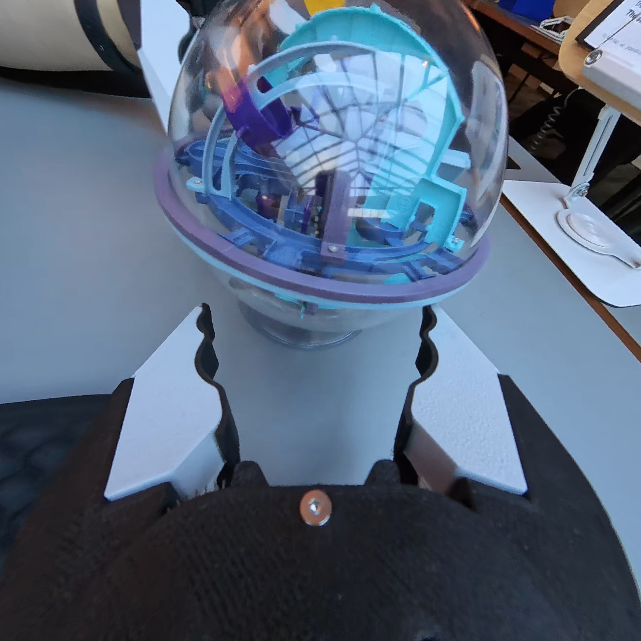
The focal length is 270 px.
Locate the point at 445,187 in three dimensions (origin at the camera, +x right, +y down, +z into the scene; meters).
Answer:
(0.045, -0.048, 0.097)

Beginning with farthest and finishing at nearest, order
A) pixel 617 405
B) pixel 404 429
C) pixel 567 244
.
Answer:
1. pixel 567 244
2. pixel 617 405
3. pixel 404 429

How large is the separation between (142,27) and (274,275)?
0.589ft

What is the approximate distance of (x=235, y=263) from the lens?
0.091 metres

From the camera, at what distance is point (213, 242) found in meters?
0.094

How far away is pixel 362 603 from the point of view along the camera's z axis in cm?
4.0

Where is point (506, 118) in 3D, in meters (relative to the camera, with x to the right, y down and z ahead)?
(0.073, -0.079, 0.106)

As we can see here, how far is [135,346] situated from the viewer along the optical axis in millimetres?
173

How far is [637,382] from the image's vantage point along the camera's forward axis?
0.243 metres

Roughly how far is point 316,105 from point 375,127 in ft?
0.069

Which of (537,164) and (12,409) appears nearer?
(12,409)

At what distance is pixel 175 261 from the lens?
21.3 centimetres

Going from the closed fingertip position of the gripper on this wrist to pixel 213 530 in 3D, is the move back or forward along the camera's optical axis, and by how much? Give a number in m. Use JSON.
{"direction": "back", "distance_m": 0.106}

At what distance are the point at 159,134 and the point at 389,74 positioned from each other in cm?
31.3

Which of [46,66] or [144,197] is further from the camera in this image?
[46,66]

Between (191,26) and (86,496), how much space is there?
0.235 m

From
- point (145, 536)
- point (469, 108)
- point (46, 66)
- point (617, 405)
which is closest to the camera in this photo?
point (145, 536)

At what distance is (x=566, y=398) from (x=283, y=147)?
10.89 inches

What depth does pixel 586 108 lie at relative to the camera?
125.2 centimetres

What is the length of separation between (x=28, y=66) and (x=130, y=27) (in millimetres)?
247

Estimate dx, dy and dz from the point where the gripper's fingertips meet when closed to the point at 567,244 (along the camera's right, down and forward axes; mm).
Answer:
(312, -83, 186)

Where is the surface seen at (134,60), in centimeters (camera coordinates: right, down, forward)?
(-17.2, -24.0, 24.9)

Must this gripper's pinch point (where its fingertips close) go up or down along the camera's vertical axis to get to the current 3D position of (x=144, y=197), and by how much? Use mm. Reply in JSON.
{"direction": "up", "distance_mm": 98}

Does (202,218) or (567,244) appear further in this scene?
(567,244)

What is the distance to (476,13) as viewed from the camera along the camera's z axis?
1.707m

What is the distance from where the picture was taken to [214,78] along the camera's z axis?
0.323ft

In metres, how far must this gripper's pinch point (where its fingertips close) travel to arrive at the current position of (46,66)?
0.383
